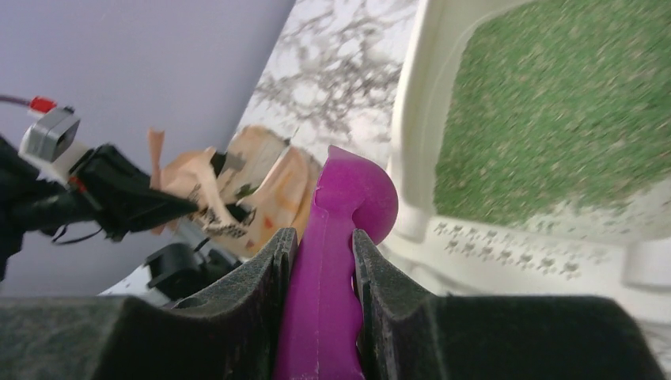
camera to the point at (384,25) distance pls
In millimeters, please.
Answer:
607 millimeters.
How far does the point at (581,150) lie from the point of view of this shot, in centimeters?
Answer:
34.7 centimeters.
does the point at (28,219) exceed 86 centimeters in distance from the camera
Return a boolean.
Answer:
False
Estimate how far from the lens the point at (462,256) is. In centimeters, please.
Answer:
31.8 centimeters.
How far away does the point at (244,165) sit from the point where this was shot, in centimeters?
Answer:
40.0 centimeters.
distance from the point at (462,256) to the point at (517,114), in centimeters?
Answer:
19.4 centimeters.
